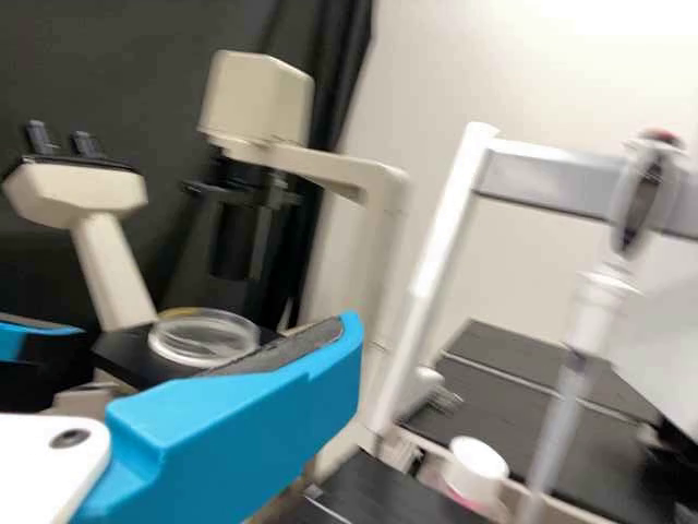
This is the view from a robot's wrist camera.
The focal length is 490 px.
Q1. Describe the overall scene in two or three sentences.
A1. This is a blurry view of a laboratory-like workspace, with a beige microscope in front of a black curtain and a clear round dish on its stage. A blue gripper finger with a dark pad reaches across the foreground. To the right, a pipette-like tool stands upright near a white frame, with black surfaces and a pale wall behind.

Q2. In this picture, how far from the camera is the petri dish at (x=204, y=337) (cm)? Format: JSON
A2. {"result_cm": 44.2}

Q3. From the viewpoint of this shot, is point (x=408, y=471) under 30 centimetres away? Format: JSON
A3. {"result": false}

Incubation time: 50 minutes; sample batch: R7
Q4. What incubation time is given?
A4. The incubation time is 50 minutes.

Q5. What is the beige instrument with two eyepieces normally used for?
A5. Viewing very small things magnified

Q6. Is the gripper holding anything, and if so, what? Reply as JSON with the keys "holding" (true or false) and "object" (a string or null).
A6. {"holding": false, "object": null}

